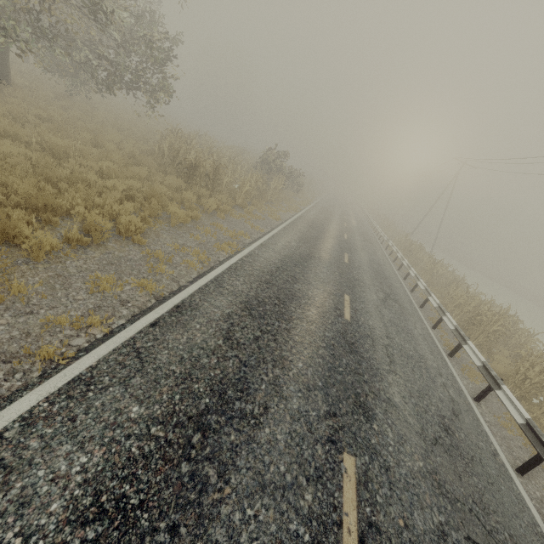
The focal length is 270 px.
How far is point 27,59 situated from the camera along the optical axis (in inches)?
832

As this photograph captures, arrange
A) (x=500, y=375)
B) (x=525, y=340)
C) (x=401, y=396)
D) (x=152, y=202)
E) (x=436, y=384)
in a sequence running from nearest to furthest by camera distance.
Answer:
(x=401, y=396), (x=436, y=384), (x=152, y=202), (x=500, y=375), (x=525, y=340)

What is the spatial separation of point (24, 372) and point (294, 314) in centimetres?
479

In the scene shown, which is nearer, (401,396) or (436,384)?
(401,396)

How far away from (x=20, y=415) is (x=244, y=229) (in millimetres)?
9354

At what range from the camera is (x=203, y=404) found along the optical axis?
353cm

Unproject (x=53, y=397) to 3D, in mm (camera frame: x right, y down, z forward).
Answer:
(-2337, 1344, 2916)

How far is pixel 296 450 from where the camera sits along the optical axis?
350cm

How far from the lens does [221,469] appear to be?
294 centimetres

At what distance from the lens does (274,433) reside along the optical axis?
11.7 ft

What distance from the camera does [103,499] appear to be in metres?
2.37

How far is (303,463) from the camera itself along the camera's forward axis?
11.1 feet

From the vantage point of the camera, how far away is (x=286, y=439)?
3.58 metres

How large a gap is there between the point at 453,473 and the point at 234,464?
3811mm

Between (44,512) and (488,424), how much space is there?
8544 millimetres

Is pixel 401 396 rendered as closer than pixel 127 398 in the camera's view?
No

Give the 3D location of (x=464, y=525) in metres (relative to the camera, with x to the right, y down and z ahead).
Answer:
(2.61, 3.44, 3.69)

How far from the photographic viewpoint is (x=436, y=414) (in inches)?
222

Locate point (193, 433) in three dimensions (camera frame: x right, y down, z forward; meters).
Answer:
(-0.91, 1.88, 3.15)

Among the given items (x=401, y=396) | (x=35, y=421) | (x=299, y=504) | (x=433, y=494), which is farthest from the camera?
(x=401, y=396)

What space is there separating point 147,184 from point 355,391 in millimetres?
9542

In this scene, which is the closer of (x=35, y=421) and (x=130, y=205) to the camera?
(x=35, y=421)
